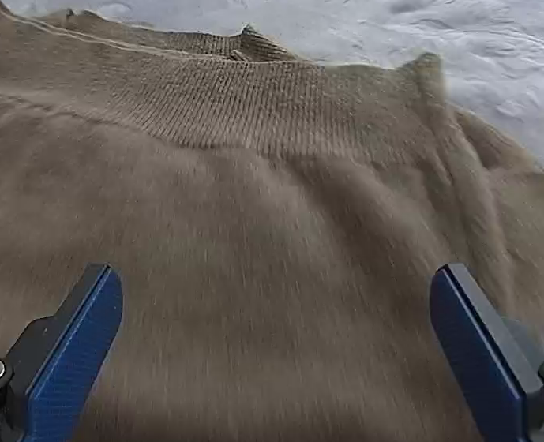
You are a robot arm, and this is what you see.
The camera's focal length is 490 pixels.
greater camera distance (point x=446, y=382, point x=65, y=53) - point x=65, y=53
range point x=440, y=229 to point x=65, y=53 - 20.9 cm
point x=95, y=286 depth value - 10.7 cm
estimated depth of point x=337, y=198 - 17.9 cm
Euclidean point x=95, y=286–point x=271, y=170 - 9.7 cm
point x=213, y=222 observed depth - 17.7 cm
point x=271, y=170 range from camera - 18.8 cm
